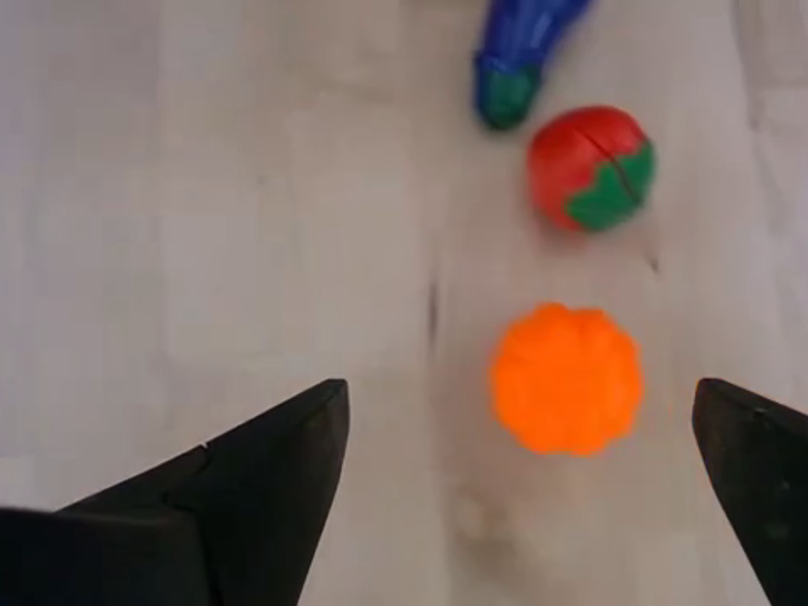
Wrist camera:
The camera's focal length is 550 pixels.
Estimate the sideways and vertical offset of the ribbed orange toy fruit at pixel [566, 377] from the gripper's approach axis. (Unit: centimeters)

2 cm right and 2 cm down

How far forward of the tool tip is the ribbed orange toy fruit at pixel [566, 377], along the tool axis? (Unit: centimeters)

6 cm

